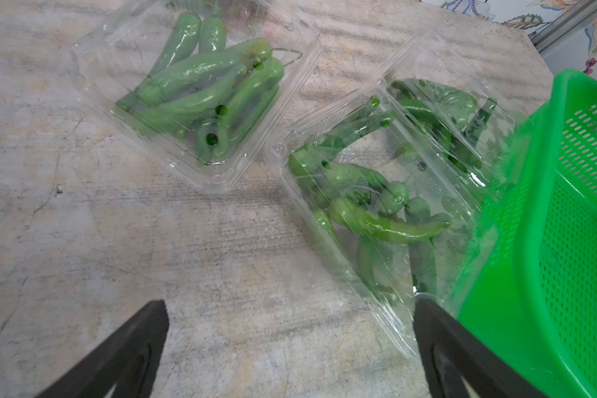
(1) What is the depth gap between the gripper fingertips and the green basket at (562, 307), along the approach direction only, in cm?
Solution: Estimated 12.5 cm.
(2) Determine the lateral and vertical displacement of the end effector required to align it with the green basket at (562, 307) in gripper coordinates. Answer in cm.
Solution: Move 29.6 cm right and 16.5 cm down.
